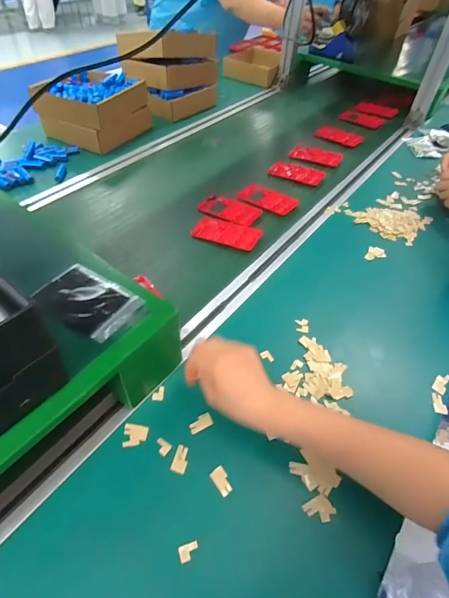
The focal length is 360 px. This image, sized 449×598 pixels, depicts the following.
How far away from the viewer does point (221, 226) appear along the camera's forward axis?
2.210 ft

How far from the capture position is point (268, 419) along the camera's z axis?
0.378 m

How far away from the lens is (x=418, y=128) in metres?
0.999

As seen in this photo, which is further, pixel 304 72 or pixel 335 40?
pixel 304 72

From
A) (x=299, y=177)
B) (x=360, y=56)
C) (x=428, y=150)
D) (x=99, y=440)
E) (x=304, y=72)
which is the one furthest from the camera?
(x=360, y=56)

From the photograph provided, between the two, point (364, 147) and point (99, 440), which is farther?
point (364, 147)

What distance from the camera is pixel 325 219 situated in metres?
0.714

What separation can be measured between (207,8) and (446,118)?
907 mm

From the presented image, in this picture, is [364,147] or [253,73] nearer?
[364,147]

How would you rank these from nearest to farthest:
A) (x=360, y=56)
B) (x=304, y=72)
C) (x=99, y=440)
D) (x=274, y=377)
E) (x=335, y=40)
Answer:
(x=99, y=440), (x=274, y=377), (x=335, y=40), (x=304, y=72), (x=360, y=56)

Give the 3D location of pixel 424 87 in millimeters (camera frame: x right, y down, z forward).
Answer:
(537, -568, 964)

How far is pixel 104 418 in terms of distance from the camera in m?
0.428

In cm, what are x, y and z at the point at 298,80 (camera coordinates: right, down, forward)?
(24.9, -73.7, 120.9)

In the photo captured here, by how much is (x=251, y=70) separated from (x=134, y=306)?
1.076 meters

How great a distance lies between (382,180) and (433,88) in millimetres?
375

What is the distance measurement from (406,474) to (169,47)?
0.999 metres

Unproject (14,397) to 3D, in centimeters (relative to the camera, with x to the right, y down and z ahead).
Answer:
(-17.9, 8.4, 30.6)

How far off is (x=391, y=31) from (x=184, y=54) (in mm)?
908

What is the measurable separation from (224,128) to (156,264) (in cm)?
50.8

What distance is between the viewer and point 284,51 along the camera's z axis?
1129 mm

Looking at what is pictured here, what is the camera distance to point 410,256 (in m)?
0.656

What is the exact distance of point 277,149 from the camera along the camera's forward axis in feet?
2.954

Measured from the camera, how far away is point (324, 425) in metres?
0.361
